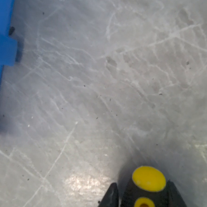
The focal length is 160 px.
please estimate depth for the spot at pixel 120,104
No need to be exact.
I'd estimate 4 in.
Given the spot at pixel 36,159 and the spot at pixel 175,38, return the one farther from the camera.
The spot at pixel 36,159.
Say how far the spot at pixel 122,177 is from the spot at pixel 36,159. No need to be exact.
My estimate is 2 in.
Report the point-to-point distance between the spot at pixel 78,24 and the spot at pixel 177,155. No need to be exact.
About 4 in.
